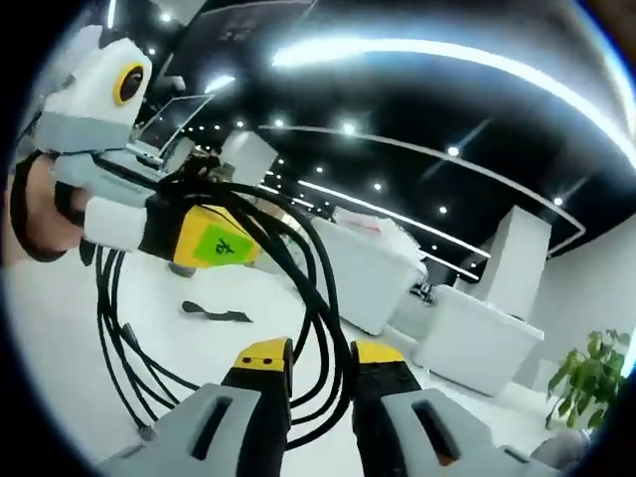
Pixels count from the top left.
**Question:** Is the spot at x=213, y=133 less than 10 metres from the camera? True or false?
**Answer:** True

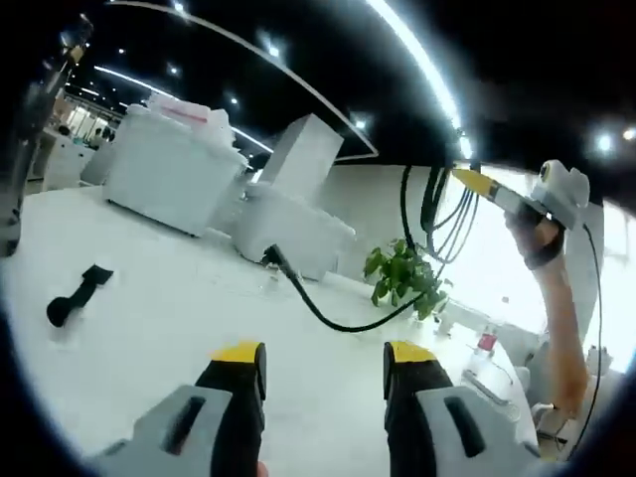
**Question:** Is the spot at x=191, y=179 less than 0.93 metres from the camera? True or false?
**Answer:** True

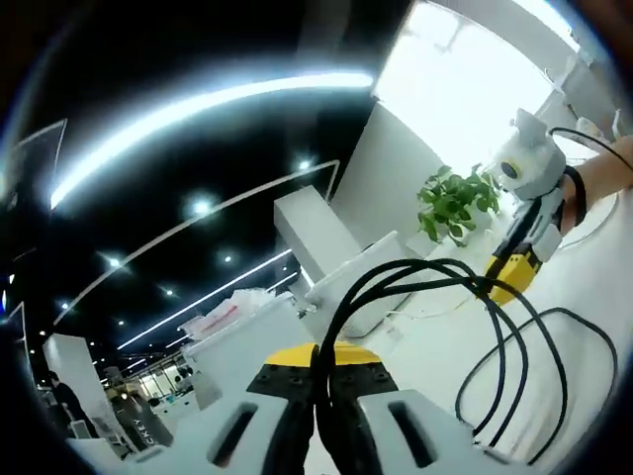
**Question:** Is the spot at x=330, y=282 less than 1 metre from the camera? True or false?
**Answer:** True

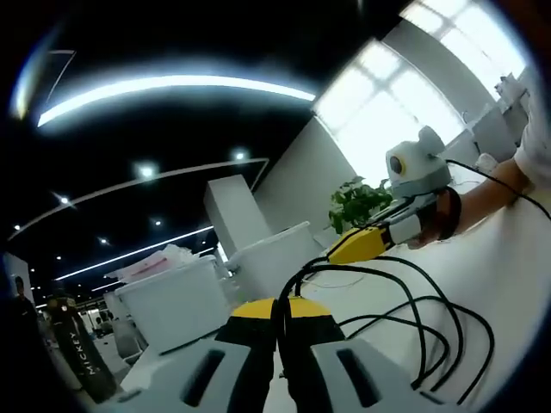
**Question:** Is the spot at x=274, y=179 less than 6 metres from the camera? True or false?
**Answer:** True

